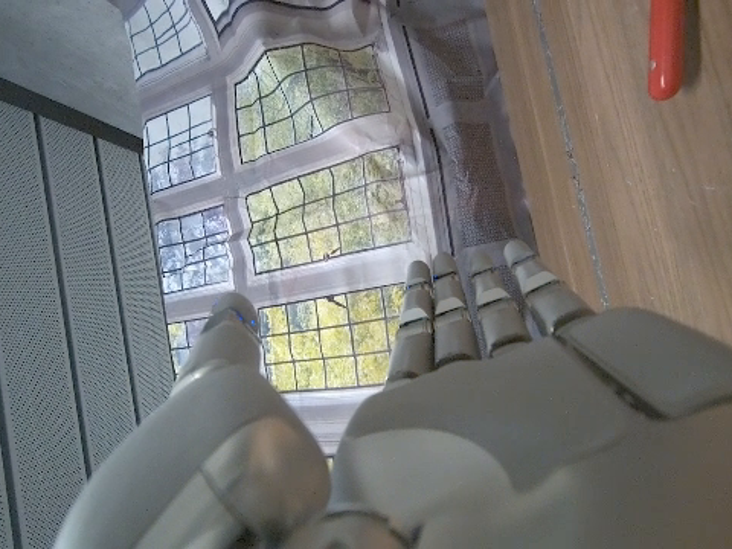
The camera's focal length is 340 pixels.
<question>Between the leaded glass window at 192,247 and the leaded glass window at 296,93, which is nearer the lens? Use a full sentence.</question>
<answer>In the depth comparison of the leaded glass window at 296,93 and the leaded glass window at 192,247, the closer one is the leaded glass window at 296,93.</answer>
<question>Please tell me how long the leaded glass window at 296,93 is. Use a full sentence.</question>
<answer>In real life, the leaded glass window at 296,93 is about 0.310m long.</answer>
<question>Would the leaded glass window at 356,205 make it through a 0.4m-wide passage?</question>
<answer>yes</answer>
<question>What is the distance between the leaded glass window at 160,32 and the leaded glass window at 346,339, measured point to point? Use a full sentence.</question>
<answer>The leaded glass window at 160,32 and the leaded glass window at 346,339 are 0.808m apart.</answer>
